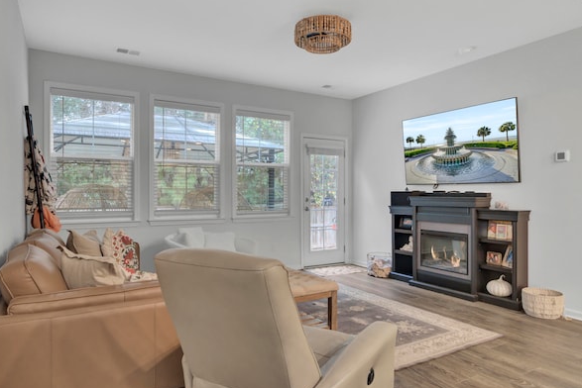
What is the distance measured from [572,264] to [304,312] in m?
2.62

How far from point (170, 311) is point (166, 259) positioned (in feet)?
0.77

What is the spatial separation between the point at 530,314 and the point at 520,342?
0.83m

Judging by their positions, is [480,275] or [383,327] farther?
[480,275]

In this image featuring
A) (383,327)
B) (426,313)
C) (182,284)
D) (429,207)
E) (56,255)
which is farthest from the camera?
(429,207)

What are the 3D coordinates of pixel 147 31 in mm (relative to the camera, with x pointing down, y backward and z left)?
(-1559, -3716, 1376)

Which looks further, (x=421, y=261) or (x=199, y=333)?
(x=421, y=261)

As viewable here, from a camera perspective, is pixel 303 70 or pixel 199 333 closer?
pixel 199 333

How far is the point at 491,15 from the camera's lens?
3404mm

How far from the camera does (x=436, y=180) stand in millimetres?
5044

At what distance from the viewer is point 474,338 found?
3158 millimetres

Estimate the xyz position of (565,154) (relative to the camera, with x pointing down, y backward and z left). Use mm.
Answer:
(-377, -3769, -2653)

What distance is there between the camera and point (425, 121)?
5178mm

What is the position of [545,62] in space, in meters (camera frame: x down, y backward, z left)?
(-1.33, -3.96, -2.58)

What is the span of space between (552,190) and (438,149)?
143 centimetres

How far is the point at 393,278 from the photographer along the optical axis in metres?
5.37

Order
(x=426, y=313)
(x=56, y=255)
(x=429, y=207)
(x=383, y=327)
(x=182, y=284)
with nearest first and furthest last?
(x=182, y=284)
(x=383, y=327)
(x=56, y=255)
(x=426, y=313)
(x=429, y=207)

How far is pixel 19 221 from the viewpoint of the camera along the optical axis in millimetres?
3098

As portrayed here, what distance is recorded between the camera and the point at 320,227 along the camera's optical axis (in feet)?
20.4

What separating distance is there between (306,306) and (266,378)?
2814 millimetres

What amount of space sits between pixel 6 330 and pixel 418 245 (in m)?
4.44

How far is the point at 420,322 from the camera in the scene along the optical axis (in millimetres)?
3548

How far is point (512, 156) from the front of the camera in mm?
4205
